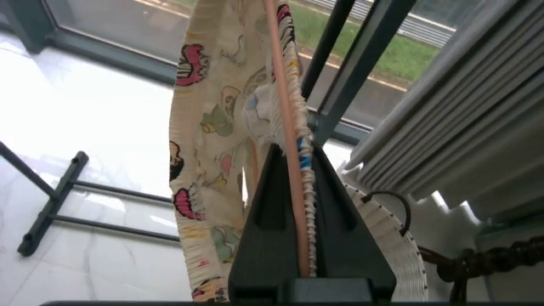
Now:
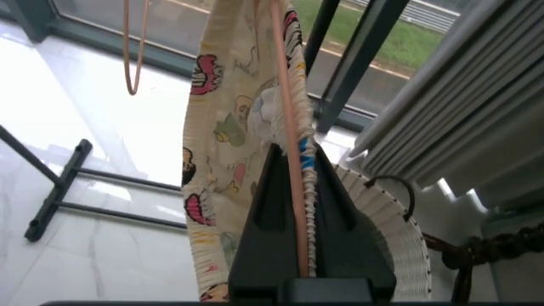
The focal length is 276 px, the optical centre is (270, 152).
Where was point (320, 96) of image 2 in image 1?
[316, 109]
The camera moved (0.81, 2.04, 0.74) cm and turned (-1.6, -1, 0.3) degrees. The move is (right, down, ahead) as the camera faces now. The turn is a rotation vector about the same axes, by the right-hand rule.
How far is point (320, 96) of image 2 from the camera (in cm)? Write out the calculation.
Match in image 1: (316, 109)
Lens distortion: small
Without the rotation = (316, 109) rotated by (1.6, 1, -0.3) degrees = (321, 101)
Disparity in y = 101 − 96 = 5 px, too small to triangulate
Depth ≈ 130.7 cm
